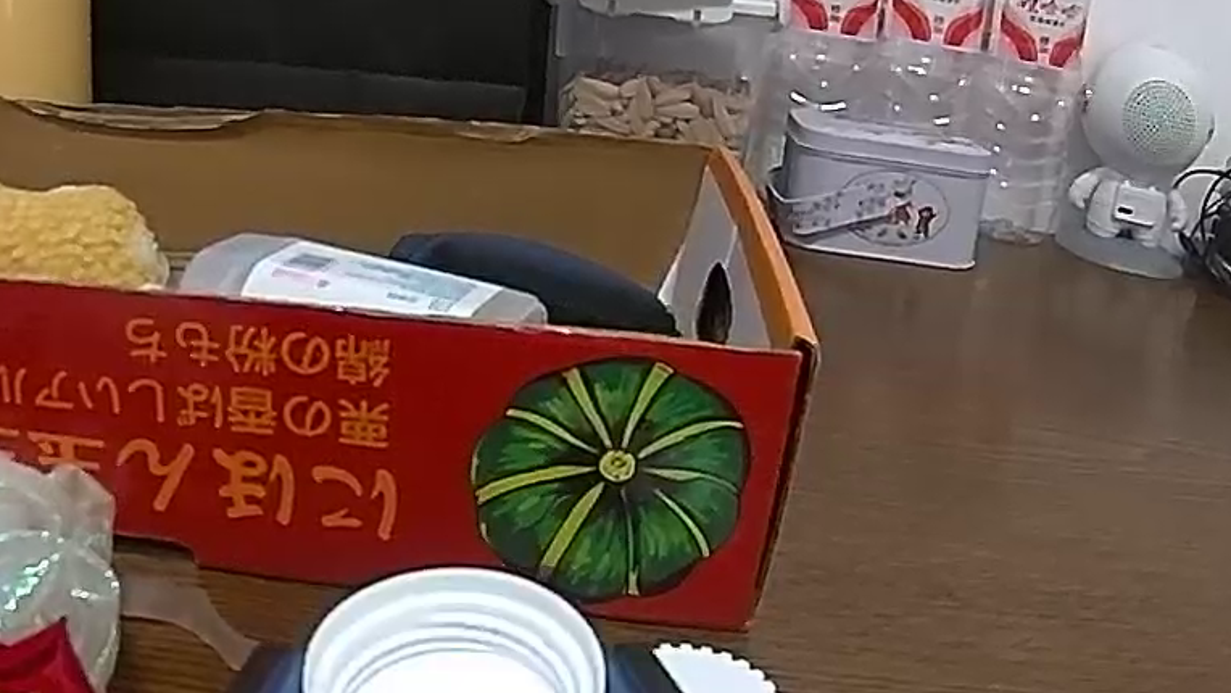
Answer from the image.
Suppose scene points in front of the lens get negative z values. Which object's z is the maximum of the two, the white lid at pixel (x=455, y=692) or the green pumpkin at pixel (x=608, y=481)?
the white lid

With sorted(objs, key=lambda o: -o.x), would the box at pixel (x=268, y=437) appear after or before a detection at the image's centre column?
after

